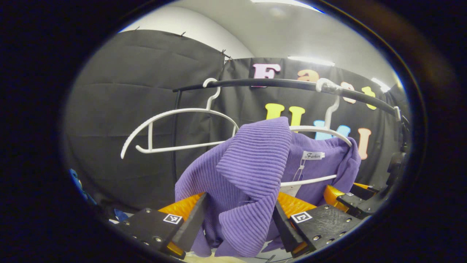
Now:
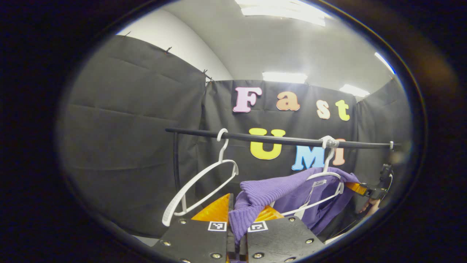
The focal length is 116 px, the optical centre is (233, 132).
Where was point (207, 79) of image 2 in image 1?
[226, 58]
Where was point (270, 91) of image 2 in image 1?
[290, 68]
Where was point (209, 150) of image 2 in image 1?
[223, 124]
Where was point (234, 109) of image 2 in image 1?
hidden
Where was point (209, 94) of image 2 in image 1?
[227, 70]
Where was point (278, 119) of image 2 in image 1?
[297, 97]
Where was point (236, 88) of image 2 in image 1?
[254, 65]
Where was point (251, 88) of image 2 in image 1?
[269, 64]
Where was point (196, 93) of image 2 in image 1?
[214, 69]
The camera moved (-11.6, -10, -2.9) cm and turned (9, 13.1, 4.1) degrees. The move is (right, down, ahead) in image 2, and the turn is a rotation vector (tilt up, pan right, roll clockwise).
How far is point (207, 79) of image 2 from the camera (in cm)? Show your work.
In image 1: (226, 58)
Lens distortion: too large to triangulate
Estimated depth ≈ 141.6 cm
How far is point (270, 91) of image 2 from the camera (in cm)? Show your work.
In image 1: (290, 68)
Lens distortion: too large to triangulate
Estimated depth ≈ 113.8 cm
